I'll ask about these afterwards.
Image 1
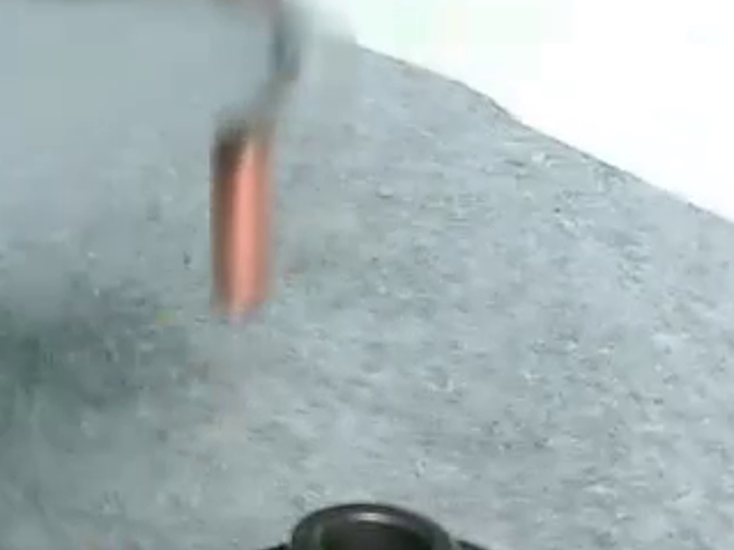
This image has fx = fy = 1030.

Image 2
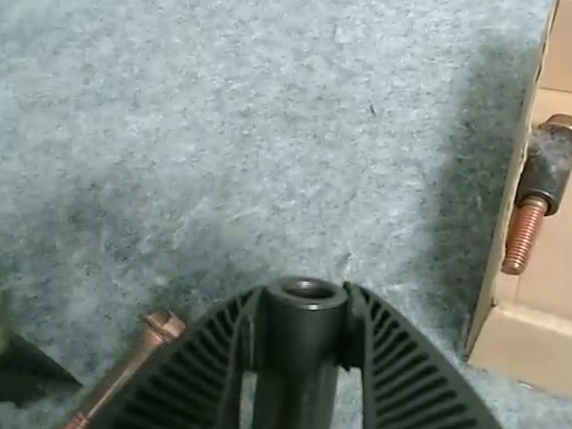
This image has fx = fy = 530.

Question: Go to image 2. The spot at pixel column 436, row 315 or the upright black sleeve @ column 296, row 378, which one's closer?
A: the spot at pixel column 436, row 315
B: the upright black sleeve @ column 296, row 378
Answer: B: the upright black sleeve @ column 296, row 378

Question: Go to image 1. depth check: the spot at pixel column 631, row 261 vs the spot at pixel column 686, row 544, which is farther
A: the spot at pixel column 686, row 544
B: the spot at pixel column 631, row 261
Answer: B: the spot at pixel column 631, row 261

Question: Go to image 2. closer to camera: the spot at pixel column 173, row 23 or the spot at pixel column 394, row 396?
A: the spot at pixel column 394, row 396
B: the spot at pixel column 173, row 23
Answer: A: the spot at pixel column 394, row 396

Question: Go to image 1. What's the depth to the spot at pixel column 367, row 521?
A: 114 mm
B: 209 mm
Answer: A: 114 mm

